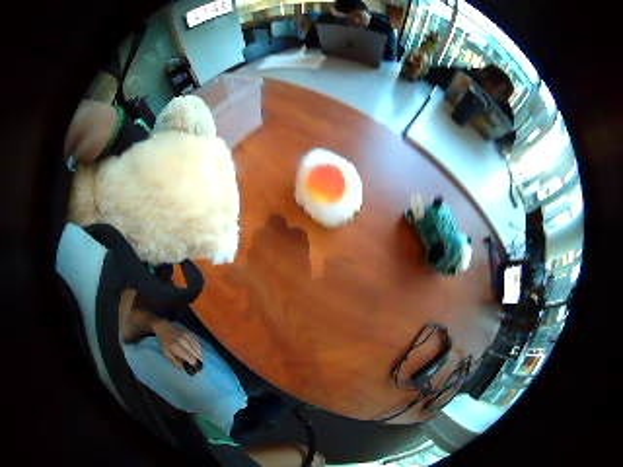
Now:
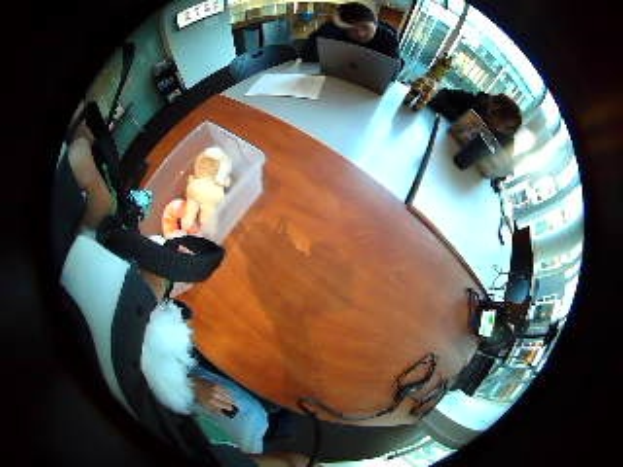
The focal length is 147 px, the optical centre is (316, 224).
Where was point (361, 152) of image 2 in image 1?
[359, 102]
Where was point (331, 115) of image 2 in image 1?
[331, 79]
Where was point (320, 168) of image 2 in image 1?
[317, 108]
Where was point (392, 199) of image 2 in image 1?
[390, 134]
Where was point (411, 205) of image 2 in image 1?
[409, 135]
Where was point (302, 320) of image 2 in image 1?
[287, 233]
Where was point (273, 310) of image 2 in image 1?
[256, 221]
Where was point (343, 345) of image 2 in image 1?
[338, 276]
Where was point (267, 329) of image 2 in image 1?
[245, 245]
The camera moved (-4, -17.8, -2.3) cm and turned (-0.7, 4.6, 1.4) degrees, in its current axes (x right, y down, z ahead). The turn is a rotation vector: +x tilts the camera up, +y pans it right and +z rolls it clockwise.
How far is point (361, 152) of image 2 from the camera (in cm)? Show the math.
Match in image 1: (359, 102)
Lens distortion: too large to triangulate
Estimated depth ≈ 37.2 cm
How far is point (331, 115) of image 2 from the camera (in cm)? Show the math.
Match in image 1: (331, 79)
Lens distortion: too large to triangulate
Estimated depth ≈ 39.9 cm
